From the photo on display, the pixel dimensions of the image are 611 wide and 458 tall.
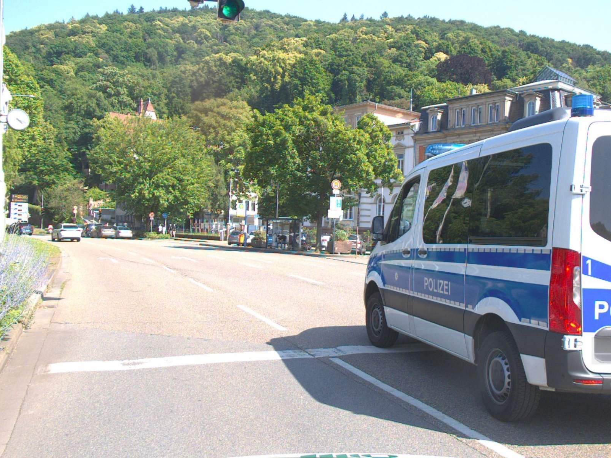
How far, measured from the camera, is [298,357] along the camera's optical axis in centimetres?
757

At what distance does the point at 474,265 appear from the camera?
18.3 ft

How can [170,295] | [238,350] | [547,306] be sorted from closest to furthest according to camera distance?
[547,306] → [238,350] → [170,295]

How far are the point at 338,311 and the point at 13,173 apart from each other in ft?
126

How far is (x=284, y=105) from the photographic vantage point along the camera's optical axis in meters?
40.6

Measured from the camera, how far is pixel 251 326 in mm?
9644

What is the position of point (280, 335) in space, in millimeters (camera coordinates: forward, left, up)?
(8991, 366, -1479)

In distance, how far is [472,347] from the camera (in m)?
5.61

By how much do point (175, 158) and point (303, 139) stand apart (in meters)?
38.4

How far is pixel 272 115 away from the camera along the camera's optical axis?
143 feet

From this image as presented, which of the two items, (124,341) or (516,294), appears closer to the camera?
(516,294)

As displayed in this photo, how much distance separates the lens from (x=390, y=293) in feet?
25.2

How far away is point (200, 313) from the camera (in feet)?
36.5

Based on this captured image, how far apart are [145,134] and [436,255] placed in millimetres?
69704

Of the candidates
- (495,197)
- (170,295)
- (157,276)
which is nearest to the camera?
(495,197)

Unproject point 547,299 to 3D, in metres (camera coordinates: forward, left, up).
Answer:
(4.44, -1.76, -0.48)

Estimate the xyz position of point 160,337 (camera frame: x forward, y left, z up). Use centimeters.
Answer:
(877, 205, -146)

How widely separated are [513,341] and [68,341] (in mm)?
6023

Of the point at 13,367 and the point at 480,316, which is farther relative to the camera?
the point at 13,367

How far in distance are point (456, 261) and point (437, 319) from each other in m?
0.70

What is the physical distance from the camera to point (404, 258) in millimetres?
7292

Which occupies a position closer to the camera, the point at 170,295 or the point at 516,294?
the point at 516,294

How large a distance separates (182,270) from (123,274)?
2.16m
